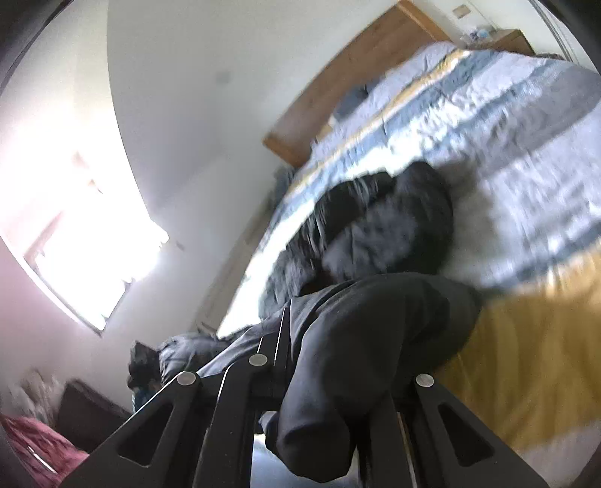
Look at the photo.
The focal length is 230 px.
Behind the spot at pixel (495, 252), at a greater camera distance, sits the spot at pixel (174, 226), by 5 feet.
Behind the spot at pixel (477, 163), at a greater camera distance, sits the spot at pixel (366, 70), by 3 feet.
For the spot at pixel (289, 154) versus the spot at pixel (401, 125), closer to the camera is the spot at pixel (401, 125).
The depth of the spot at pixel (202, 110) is 5 feet.
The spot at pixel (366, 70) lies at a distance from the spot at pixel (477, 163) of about 5 feet.
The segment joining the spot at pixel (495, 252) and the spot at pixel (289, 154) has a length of 7 feet.
